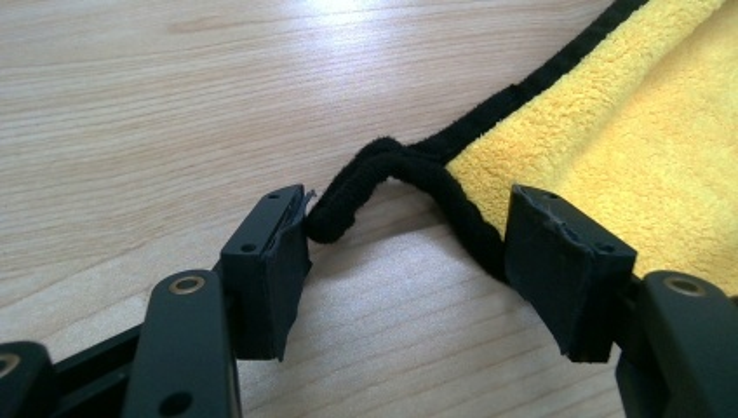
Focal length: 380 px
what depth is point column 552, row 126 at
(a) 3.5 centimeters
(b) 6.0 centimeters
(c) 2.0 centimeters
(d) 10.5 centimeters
(d)
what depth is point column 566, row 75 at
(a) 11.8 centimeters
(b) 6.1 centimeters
(a)
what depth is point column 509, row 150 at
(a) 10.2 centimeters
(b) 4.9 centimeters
(a)
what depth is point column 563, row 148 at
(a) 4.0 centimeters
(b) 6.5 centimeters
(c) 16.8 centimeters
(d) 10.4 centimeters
(d)
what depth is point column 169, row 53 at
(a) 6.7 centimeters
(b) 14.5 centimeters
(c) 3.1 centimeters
(b)
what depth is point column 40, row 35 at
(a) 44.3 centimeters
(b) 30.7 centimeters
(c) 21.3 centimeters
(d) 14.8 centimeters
(d)
